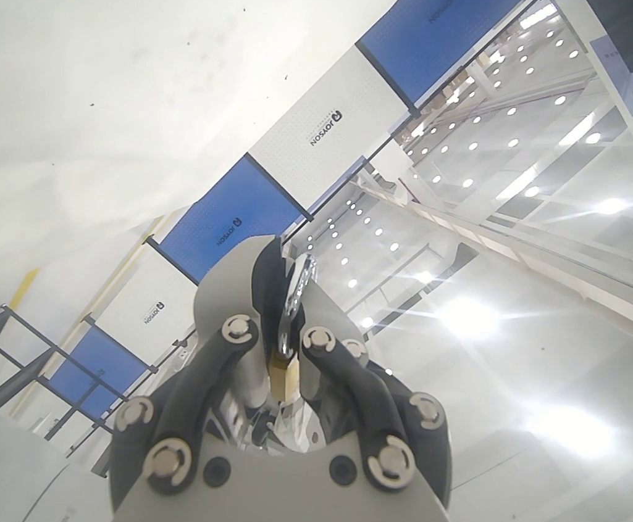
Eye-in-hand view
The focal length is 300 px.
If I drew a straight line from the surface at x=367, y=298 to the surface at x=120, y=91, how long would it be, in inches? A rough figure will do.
I get 269 in.
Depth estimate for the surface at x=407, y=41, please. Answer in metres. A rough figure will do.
It's about 2.73 m away.
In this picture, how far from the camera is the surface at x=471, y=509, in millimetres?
I'd say 5007 mm.
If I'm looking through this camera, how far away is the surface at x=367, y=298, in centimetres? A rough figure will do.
Roughly 681 cm from the viewpoint.
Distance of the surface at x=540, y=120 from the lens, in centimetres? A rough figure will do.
Maybe 530 cm.
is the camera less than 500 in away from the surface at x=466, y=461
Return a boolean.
True
